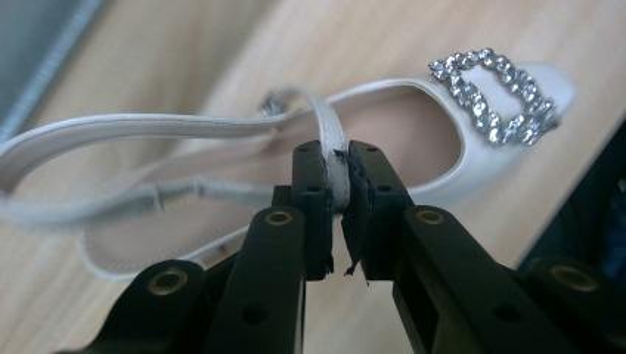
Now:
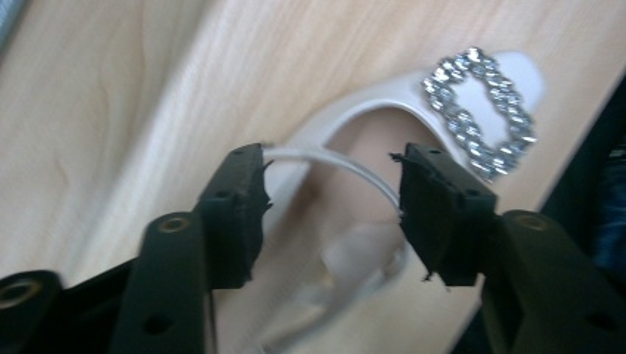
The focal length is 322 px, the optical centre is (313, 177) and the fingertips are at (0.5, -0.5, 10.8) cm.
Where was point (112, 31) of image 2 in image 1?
[175, 36]
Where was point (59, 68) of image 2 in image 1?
[125, 64]
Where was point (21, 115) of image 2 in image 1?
[85, 102]
